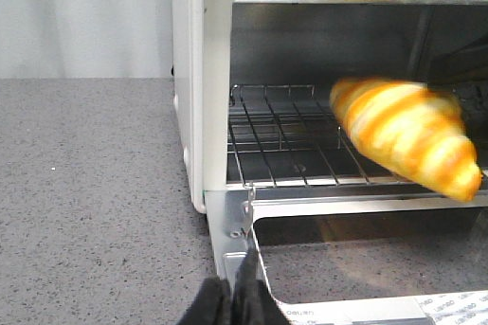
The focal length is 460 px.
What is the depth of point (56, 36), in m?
0.659
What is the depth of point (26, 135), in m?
0.532
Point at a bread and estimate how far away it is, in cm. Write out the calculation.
Position in the image: (406, 127)
Opposite edges: (391, 170), (428, 88)
Size in pixels = sqrt((428 - 391)^2 + (170 - 88)^2) = 90 px
True size ≈ 6.5 cm
Depth = focal length * true size / size in pixels = 460 * 6.5 / 90 = 33.2 cm
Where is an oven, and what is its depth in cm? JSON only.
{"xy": [396, 277], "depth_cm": 35.7}
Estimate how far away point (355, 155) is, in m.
0.440
